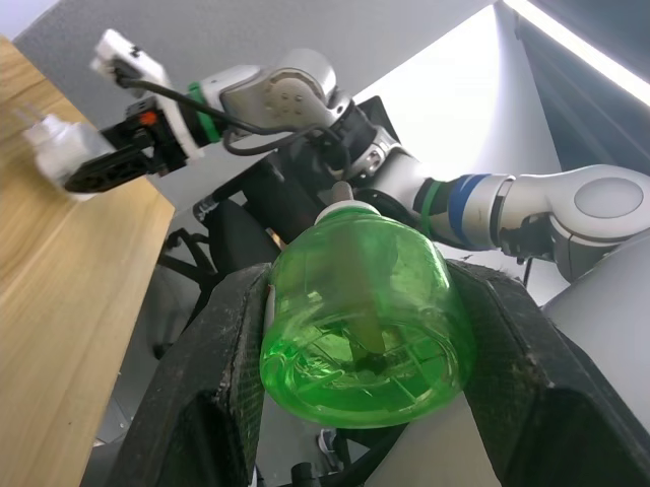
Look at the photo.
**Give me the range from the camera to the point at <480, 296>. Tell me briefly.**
About 7.4cm from the camera.

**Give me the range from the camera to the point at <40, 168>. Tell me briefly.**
About 34.7cm from the camera.

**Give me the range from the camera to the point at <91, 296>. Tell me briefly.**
About 33.0cm from the camera.

